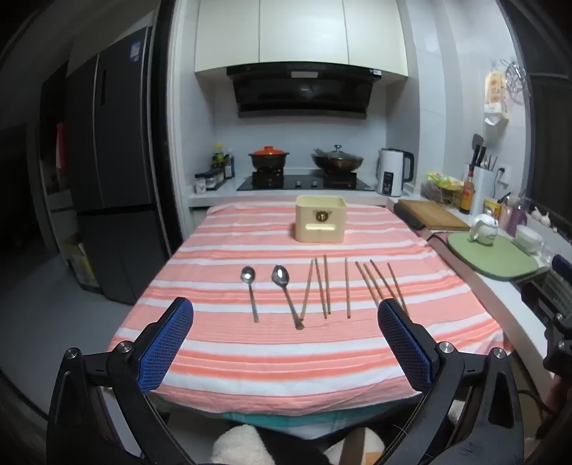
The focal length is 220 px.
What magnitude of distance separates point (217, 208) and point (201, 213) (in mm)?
147

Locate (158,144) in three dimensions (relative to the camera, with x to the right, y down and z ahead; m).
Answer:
(-0.603, -0.442, 0.872)

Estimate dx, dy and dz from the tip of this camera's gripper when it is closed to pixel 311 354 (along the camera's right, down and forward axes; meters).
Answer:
(0.047, 0.168, 0.209)

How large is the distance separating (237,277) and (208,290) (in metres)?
0.083

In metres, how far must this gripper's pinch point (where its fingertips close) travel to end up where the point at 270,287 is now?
0.397

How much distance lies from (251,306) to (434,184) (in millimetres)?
1103

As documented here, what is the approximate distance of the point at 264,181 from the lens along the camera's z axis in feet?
4.104

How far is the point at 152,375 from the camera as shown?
6.1 centimetres

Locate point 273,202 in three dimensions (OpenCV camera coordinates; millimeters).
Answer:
(-50, -165, 1056)

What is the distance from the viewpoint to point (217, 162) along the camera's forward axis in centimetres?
138.6

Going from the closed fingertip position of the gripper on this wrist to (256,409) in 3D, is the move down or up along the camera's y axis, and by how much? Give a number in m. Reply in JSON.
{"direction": "down", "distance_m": 0.230}

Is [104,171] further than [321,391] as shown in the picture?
Yes

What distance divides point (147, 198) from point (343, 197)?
1.026 metres

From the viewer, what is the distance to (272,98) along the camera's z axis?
121.0 cm

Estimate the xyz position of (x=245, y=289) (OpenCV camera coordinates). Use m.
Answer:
(-0.092, 0.126, 0.509)

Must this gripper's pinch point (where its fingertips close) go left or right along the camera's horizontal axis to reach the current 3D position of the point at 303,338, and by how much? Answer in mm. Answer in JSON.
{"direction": "right", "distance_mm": 36}

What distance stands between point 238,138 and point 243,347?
146.6cm

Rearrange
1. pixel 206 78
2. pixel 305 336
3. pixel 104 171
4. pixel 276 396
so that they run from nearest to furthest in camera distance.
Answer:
pixel 276 396
pixel 305 336
pixel 104 171
pixel 206 78

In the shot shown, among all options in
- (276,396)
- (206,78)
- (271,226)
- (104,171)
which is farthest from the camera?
(206,78)

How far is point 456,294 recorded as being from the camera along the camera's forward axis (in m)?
0.427

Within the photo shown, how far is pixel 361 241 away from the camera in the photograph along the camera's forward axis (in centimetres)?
71.9

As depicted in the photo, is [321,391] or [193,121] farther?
[193,121]

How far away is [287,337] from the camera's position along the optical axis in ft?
1.244

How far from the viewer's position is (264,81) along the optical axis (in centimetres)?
111.9

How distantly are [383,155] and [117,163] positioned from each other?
1.445m

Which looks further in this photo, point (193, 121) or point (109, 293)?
point (109, 293)

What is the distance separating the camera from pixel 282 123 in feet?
4.674
